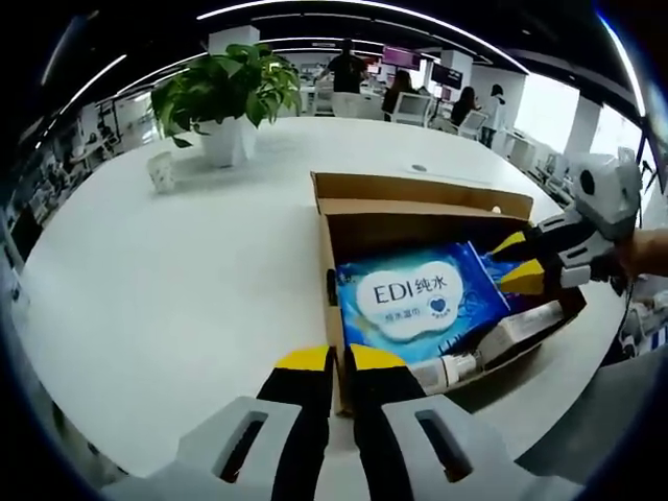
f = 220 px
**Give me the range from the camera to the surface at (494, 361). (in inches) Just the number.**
5.6

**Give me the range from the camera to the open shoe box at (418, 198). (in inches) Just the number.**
14.1

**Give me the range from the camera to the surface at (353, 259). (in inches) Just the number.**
8.9

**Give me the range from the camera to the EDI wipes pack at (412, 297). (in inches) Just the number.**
7.8

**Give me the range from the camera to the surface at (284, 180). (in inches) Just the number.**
16.4

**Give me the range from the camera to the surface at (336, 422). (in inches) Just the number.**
5.7

